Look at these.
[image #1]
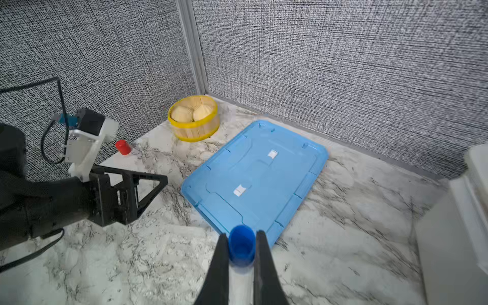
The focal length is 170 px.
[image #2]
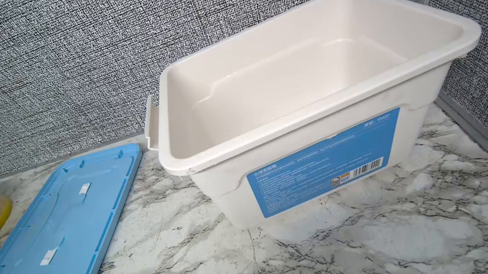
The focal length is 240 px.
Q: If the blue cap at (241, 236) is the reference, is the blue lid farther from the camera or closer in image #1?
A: Farther.
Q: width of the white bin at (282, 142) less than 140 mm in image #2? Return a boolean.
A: False
